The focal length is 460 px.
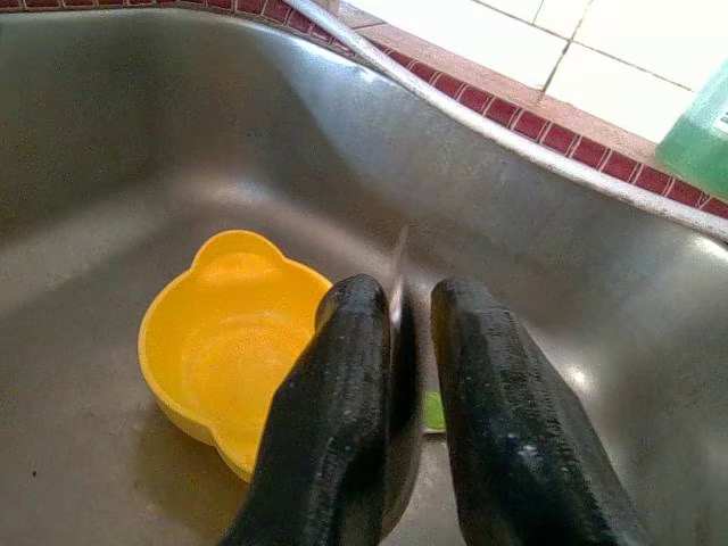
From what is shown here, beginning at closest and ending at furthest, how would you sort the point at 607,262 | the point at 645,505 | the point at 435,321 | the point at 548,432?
the point at 548,432, the point at 435,321, the point at 645,505, the point at 607,262

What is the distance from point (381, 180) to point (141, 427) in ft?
0.687

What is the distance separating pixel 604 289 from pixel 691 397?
0.075m

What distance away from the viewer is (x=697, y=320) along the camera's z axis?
24.9cm

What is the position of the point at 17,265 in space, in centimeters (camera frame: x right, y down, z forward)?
(-20.7, -0.1, 26.9)

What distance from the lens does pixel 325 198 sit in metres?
0.342

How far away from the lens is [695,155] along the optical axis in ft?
0.887

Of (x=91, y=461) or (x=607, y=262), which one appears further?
(x=607, y=262)

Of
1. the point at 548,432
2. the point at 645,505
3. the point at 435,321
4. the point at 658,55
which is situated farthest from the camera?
the point at 658,55

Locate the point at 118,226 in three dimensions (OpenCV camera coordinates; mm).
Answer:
(-171, -28, 316)

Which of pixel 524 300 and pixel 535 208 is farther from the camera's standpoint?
pixel 524 300

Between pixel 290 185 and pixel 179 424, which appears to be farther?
pixel 290 185

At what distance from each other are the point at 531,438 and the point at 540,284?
267mm

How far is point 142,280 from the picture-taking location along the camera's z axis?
11.64 inches

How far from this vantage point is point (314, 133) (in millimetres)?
320

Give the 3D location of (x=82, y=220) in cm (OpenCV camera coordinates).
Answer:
(-18.8, -3.1, 30.2)

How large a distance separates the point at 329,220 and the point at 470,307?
27.4 centimetres

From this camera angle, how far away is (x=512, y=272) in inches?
12.15

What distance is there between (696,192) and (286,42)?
0.273 metres

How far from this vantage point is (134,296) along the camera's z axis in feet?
0.936

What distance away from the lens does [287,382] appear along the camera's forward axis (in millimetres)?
67

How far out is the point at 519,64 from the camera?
1.132ft
